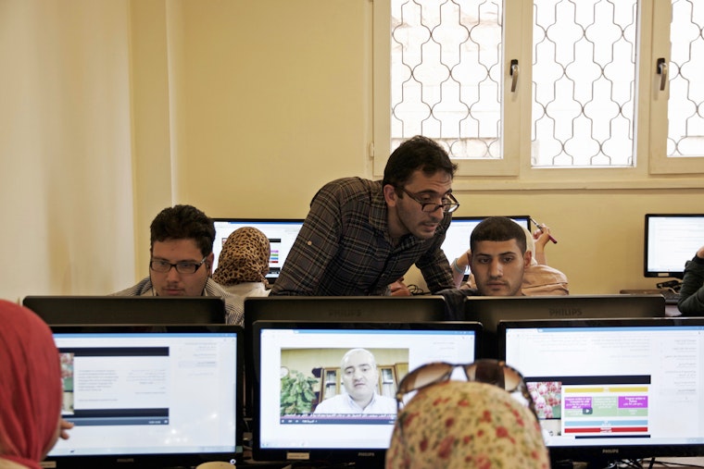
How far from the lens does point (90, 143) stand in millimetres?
2752

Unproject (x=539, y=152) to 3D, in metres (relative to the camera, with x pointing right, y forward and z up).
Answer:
(1.16, 4.26, 0.51)

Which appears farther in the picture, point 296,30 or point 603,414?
point 296,30

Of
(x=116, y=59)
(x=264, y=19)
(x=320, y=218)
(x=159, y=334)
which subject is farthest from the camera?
(x=264, y=19)

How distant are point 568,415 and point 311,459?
1.89 feet

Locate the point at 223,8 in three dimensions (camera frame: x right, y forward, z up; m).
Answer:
(-0.76, 4.07, 1.33)

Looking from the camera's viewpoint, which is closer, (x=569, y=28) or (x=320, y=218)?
(x=320, y=218)

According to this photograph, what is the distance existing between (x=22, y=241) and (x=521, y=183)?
2891mm

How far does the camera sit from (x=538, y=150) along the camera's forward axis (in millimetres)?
4254

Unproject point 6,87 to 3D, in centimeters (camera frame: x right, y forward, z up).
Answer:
(-102, 204, 44)

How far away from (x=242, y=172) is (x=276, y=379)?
108 inches

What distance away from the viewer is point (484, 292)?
2314 mm

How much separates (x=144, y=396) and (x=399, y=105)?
9.94ft

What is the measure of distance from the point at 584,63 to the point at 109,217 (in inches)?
115

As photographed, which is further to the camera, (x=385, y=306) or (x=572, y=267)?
(x=572, y=267)

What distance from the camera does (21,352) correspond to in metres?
0.89

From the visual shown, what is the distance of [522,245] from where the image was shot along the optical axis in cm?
238

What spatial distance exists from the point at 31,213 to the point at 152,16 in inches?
65.6

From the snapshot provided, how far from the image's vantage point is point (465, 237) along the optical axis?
3.99 meters

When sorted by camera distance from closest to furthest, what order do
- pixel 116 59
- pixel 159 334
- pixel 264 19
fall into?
pixel 159 334, pixel 116 59, pixel 264 19

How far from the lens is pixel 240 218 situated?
159 inches

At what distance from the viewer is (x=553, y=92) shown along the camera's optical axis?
166 inches

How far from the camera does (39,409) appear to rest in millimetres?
912
